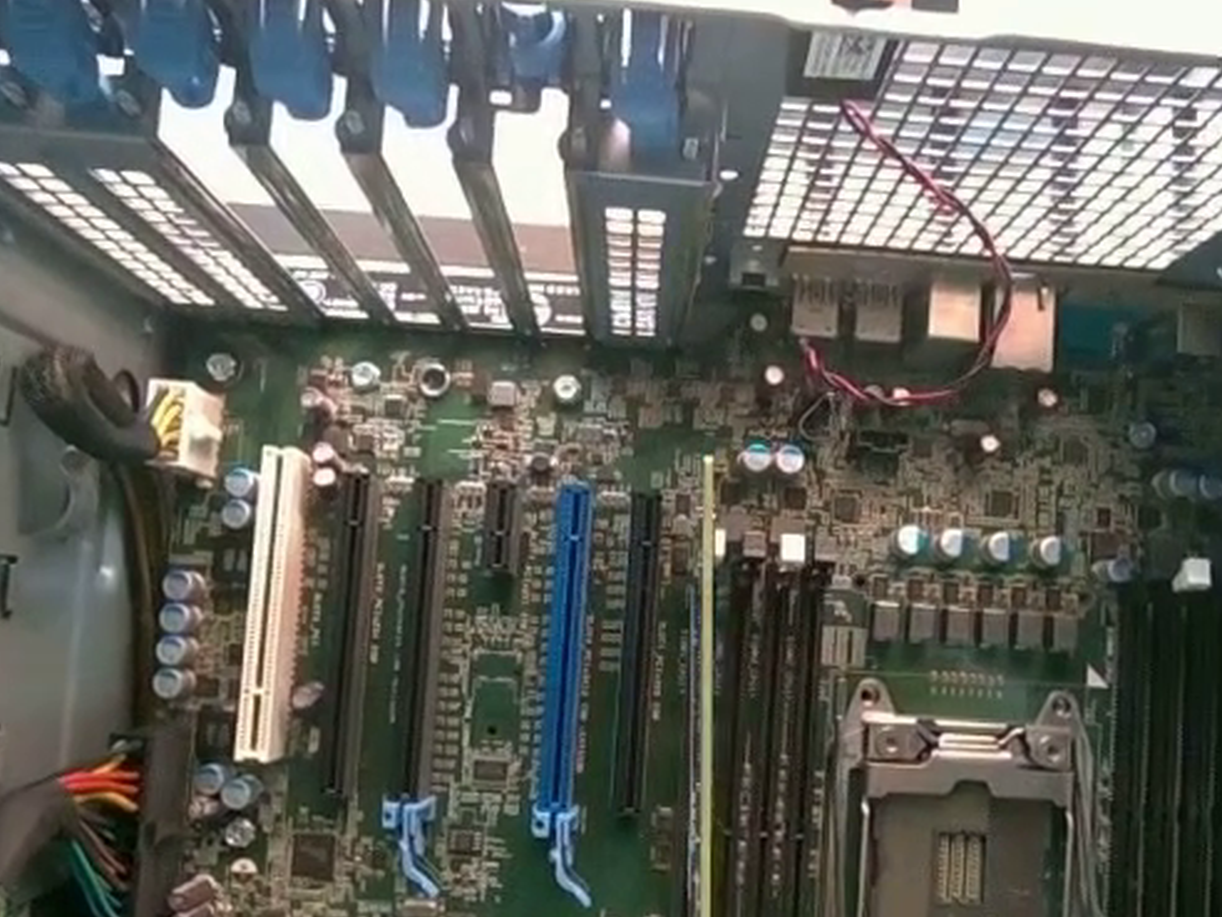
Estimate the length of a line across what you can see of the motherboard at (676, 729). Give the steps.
Actual span ≈ 27.2 cm
Edges: (198, 740), (1152, 719)
Span in the image = √((1152 - 198)² + (740 - 719)²) = 954 px
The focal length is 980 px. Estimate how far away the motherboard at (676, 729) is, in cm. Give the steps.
Distance from the camera = focal length · actual span / span in the image = 980 · 27.2 / 954 = 27.9 cm
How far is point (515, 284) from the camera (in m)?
0.243
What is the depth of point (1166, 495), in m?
0.289
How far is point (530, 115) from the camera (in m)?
0.179
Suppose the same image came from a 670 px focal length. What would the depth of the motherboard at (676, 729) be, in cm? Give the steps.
Distance from the camera = focal length · actual span / span in the image = 670 · 27.2 / 954 = 19.1 cm
